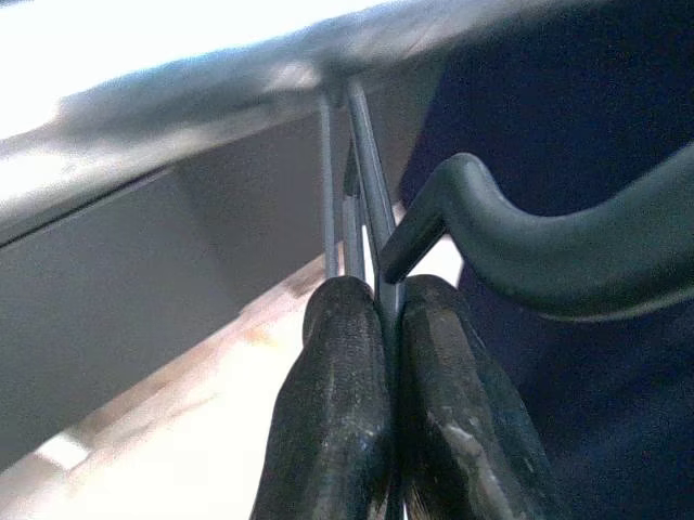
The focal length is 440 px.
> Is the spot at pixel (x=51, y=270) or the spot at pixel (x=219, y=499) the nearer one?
The spot at pixel (x=51, y=270).
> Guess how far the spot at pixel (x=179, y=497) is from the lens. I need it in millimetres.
791mm.
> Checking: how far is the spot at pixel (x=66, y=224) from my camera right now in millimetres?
482mm.
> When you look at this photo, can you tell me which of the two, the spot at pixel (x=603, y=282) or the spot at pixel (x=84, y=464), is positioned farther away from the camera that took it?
The spot at pixel (x=84, y=464).
